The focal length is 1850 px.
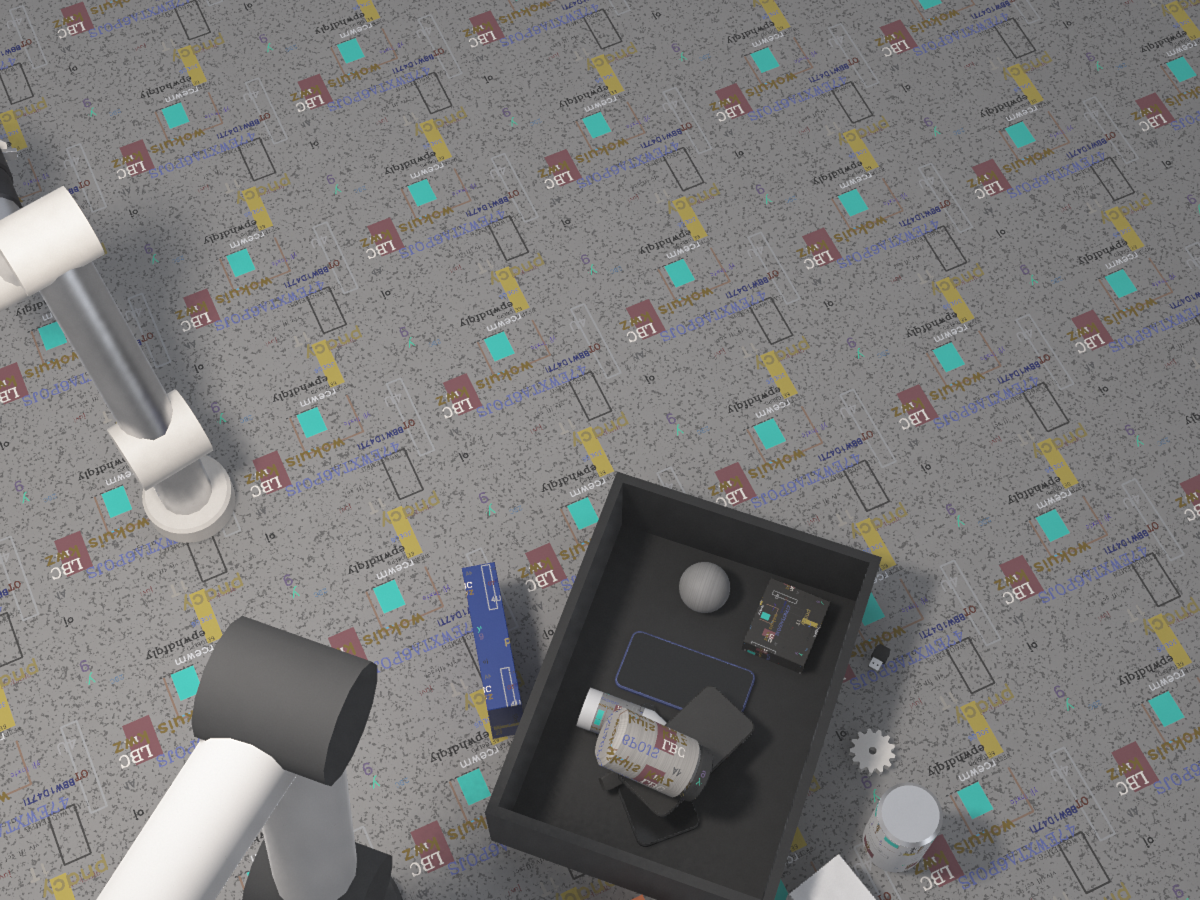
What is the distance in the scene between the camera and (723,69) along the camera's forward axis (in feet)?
7.850

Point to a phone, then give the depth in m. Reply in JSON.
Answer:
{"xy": [678, 673], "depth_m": 2.032}

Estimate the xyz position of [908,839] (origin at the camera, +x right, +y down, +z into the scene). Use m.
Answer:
(0.308, 0.388, 1.843)

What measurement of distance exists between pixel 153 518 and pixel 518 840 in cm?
55.9

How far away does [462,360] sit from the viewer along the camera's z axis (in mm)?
2211

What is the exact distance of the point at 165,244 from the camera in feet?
7.481

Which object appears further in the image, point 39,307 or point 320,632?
point 39,307

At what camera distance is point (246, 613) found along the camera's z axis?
6.806 ft

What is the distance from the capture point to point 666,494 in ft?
6.579

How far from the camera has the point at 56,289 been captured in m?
1.801

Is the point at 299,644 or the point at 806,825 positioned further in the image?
the point at 806,825

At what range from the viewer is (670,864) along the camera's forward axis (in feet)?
6.401

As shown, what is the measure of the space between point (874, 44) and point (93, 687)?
49.85 inches

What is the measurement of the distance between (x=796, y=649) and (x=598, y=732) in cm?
23.7

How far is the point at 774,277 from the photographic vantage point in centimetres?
226.0

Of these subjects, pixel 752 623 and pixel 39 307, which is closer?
pixel 752 623

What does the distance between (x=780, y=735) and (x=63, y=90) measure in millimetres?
1233

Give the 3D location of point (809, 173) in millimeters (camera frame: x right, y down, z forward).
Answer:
(264, -348, 2324)
